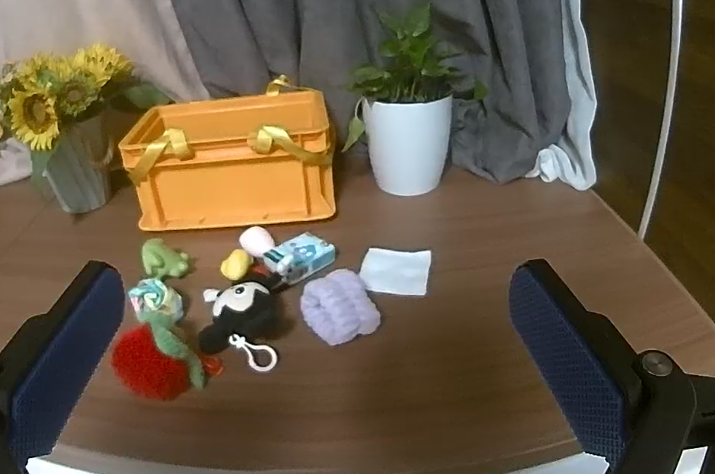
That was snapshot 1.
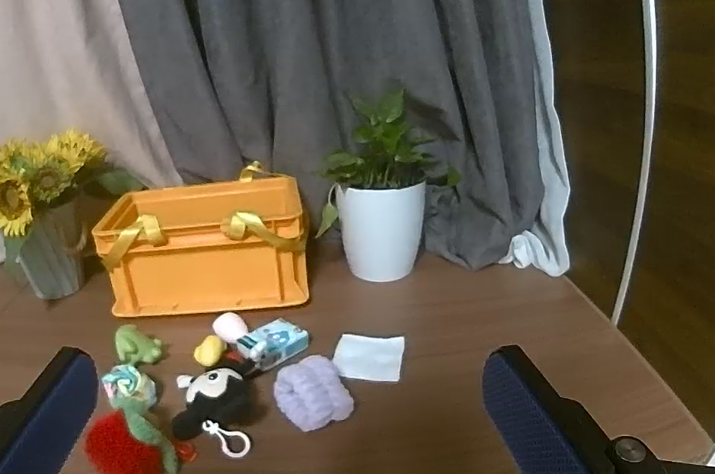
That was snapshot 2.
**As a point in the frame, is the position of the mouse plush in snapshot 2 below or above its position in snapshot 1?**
below

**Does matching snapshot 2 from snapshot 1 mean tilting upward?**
yes

